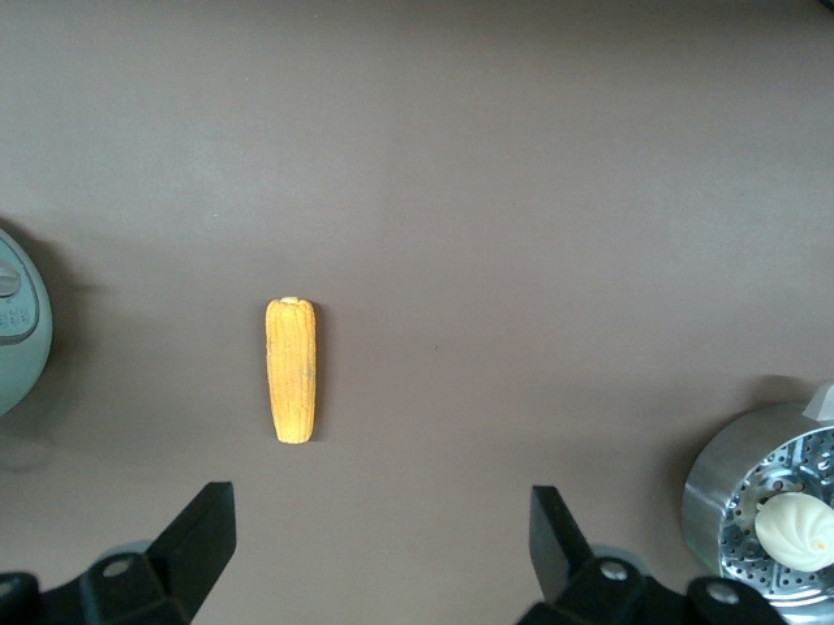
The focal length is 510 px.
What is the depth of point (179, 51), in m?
0.528
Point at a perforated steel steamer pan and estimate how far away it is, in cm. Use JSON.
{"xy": [774, 449], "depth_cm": 47.7}
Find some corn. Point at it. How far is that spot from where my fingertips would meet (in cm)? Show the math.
Where the fingertips would meet: at (387, 498), depth: about 16.4 cm
Corn: at (291, 318), depth: about 51.3 cm
Forward = object depth - fingertip depth = 51.3 - 16.4 = 34.9 cm
Right of the fingertips: about -12.0 cm
Down from the fingertips: about -5.6 cm
Straight-line distance = sqrt(forward^2 + right^2 + down^2) = sqrt(34.9^2 + (-12.0)^2 + (-5.6)^2) = 37.3 cm
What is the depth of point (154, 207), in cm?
54.7
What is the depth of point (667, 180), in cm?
52.5
